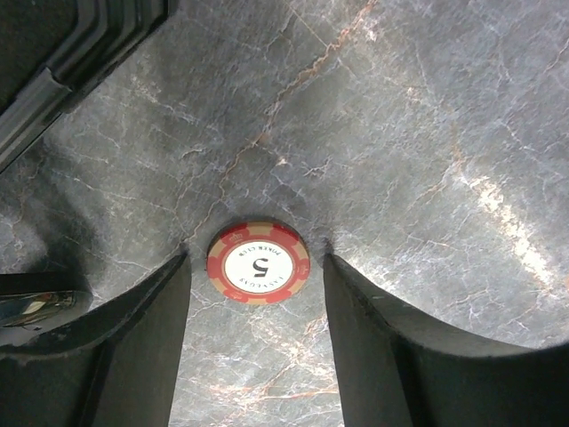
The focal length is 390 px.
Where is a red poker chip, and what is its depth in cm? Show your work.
Position in the image: (257, 261)
Endpoints: (207, 262), (309, 262)
Apparent size = 309 − 207 = 102 px
Physical size ≈ 3.9 cm
Depth = focal length × physical size / apparent size = 390 × 3.9 / 102 = 14.9 cm
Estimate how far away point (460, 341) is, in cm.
6.7
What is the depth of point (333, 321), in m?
0.125
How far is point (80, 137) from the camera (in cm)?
12.1
